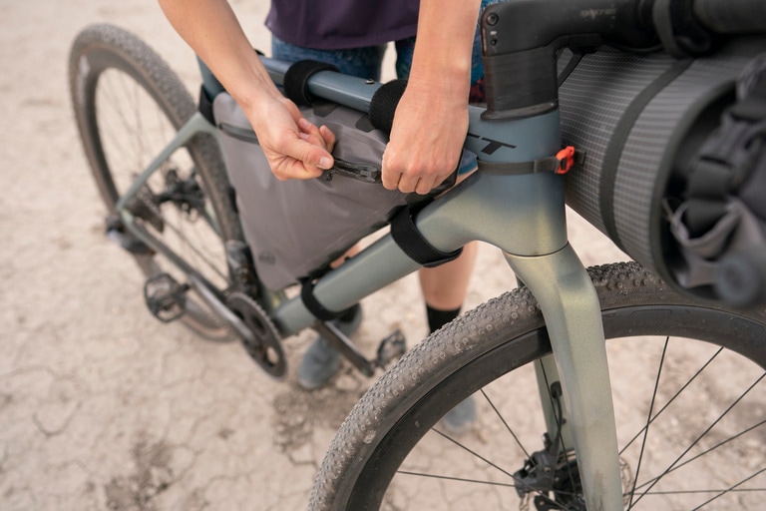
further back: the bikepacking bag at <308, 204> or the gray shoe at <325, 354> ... the gray shoe
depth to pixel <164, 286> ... 143.6 centimeters
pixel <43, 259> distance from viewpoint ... 185.1 centimeters
